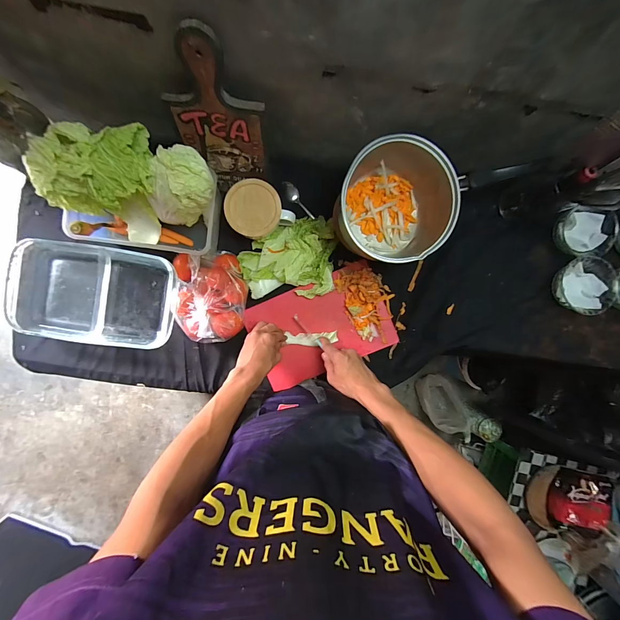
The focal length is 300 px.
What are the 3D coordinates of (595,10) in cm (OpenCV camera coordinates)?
(26.3, -27.5, 27.8)

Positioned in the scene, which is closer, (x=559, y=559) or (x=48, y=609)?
(x=48, y=609)

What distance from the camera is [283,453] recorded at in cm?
34.6

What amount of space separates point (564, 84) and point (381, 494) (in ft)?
1.725

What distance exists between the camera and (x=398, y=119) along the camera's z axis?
1.538 ft

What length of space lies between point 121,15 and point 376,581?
604 millimetres

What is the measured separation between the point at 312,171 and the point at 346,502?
64.8 centimetres

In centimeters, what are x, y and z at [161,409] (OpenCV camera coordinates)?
(-62.2, 41.8, 126.9)

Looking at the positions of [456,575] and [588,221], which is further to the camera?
[588,221]

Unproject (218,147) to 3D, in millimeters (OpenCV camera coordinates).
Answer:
(-147, -262, 486)

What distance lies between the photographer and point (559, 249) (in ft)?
1.927

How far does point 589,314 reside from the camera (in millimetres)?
572

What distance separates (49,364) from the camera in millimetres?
583

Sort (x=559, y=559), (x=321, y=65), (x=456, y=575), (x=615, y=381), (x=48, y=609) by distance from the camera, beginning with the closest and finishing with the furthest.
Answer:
(x=48, y=609) → (x=456, y=575) → (x=321, y=65) → (x=615, y=381) → (x=559, y=559)

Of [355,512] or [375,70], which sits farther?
[375,70]

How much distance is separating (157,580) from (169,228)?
0.516 m

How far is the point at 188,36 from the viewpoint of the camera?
0.332m

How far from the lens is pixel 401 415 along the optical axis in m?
0.441

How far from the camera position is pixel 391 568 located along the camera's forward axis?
240 mm

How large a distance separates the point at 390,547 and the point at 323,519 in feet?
0.201

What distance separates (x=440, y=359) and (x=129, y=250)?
1239mm

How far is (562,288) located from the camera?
573 millimetres

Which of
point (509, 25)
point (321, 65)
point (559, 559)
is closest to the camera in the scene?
point (509, 25)
